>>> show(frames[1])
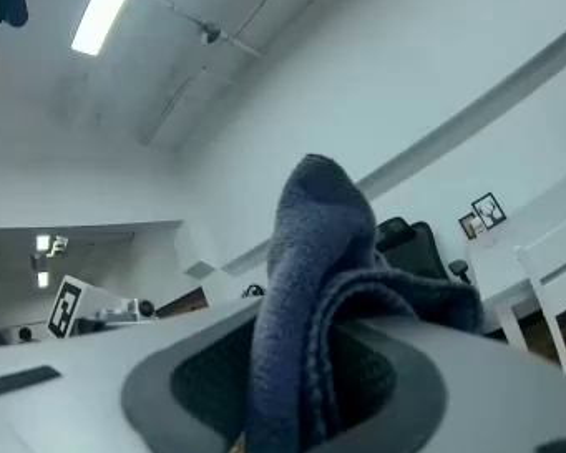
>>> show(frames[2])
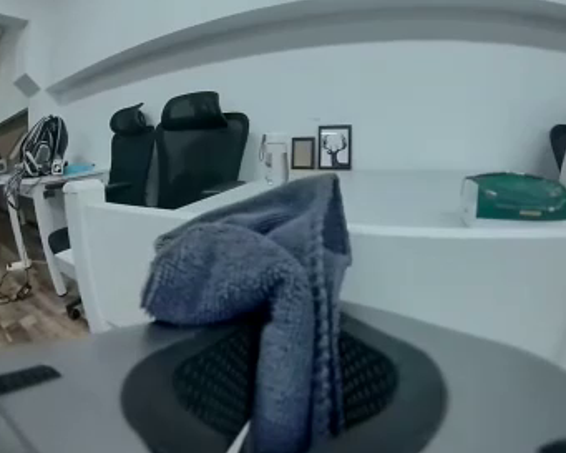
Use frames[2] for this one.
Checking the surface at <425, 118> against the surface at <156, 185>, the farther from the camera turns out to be the surface at <156, 185>.
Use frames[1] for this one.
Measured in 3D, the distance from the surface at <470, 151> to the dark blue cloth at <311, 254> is 1.84 meters.
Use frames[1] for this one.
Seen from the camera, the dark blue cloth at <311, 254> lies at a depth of 0.09 meters.
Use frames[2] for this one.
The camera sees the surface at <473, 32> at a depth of 0.70 meters.
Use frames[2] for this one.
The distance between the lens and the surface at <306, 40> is 0.95 meters.
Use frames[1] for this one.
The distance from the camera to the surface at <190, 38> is 1.81 meters.
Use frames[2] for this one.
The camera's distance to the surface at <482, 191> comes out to 0.29 meters.
